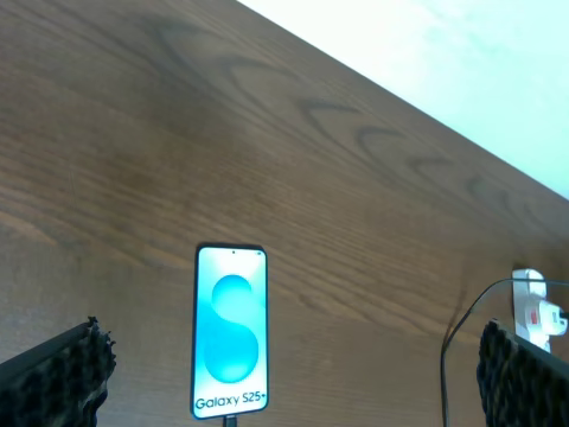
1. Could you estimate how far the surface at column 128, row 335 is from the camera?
13.4 inches
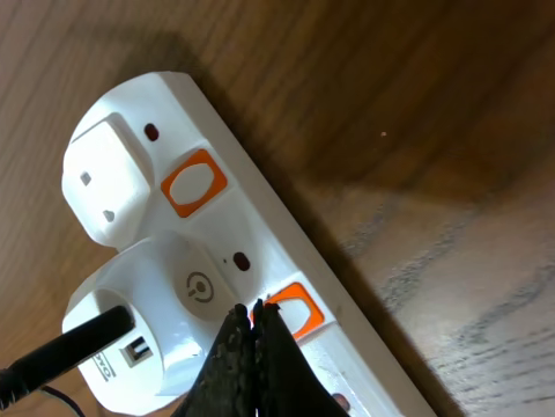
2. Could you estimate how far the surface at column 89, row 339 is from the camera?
3.7 inches
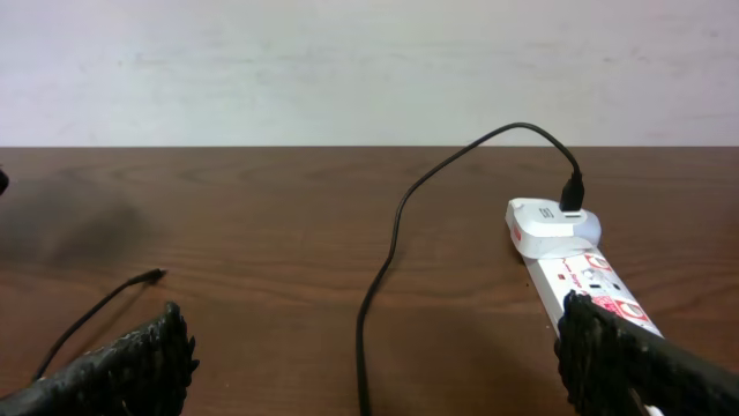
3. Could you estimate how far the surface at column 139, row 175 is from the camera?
22.4 inches
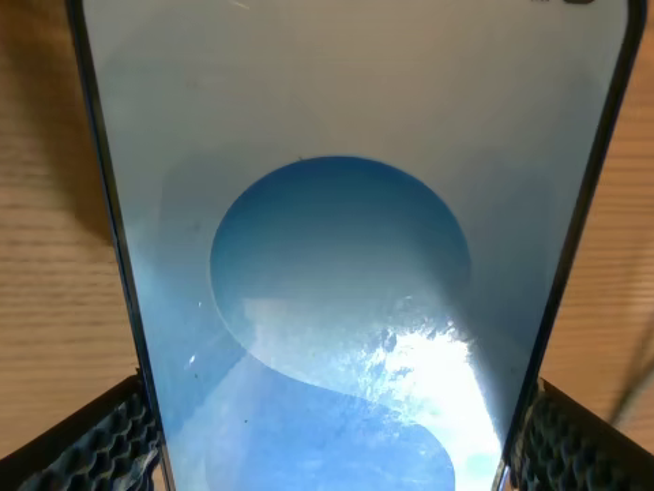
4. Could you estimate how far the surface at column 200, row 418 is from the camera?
3.6 inches
